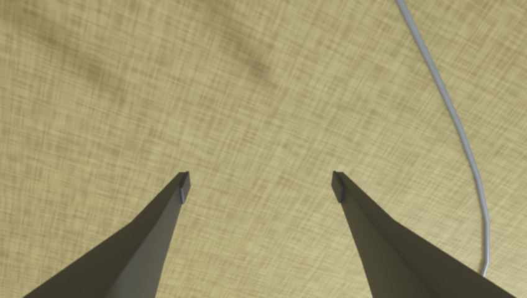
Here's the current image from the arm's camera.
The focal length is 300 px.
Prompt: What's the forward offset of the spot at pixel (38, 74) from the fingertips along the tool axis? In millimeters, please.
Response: 21 millimeters

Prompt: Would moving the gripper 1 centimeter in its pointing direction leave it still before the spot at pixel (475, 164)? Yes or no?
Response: Yes

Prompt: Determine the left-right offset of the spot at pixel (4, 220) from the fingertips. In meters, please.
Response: 0.147 meters left

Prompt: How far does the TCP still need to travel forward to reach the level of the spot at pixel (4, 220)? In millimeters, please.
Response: 19 millimeters

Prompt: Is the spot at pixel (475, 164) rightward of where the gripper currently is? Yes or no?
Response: Yes

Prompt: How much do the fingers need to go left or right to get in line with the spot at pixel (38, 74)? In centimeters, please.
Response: 10.4 centimeters left

